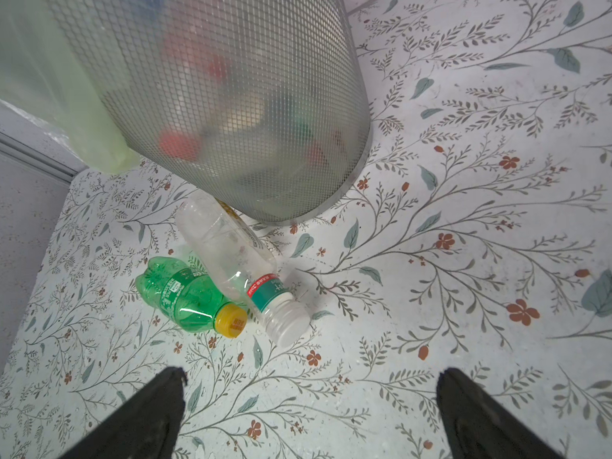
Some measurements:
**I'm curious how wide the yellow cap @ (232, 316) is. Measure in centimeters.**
3.1 centimeters

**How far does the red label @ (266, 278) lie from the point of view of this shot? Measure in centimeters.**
26.7 centimeters

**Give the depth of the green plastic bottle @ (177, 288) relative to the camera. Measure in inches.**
11.5 inches

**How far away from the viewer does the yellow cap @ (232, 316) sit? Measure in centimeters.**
27.2 centimeters

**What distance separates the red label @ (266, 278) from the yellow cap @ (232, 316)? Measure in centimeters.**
5.2 centimeters

